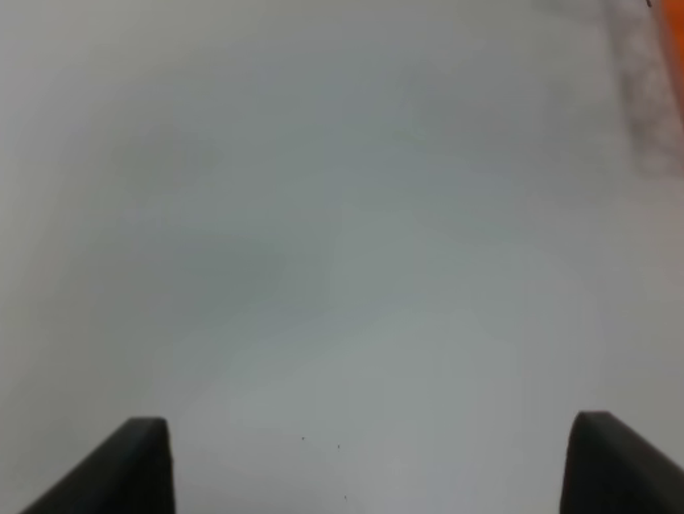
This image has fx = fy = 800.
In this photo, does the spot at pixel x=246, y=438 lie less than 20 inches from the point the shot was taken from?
Yes

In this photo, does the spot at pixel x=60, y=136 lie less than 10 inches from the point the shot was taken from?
No

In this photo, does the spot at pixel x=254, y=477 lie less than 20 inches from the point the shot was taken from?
Yes

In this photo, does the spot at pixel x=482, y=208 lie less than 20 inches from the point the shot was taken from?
Yes

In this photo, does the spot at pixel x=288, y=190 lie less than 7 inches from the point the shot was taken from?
No

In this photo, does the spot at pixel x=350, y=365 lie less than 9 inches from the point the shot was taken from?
No

